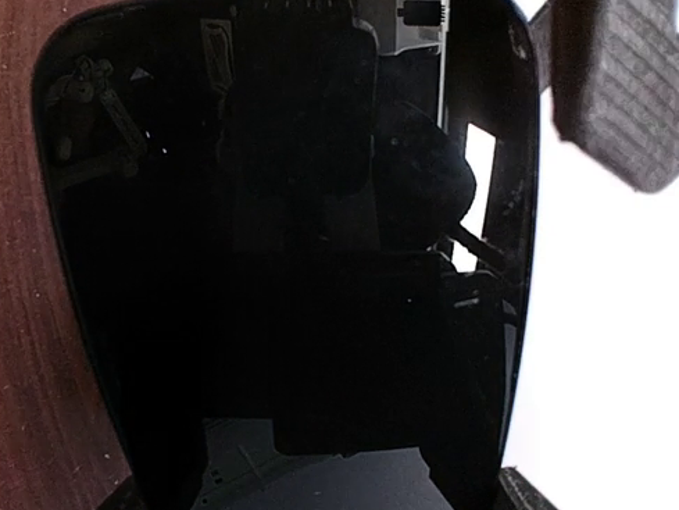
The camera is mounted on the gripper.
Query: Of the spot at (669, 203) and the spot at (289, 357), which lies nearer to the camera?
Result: the spot at (289, 357)
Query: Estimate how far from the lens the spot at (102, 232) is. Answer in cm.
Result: 6.0 cm
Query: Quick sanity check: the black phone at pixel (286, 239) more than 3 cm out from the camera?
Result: yep
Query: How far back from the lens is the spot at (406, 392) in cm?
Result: 7.2 cm
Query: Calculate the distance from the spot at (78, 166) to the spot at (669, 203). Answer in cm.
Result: 62.4 cm
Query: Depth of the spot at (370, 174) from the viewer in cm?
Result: 6.1 cm
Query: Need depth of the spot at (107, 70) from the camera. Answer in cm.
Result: 5.5 cm
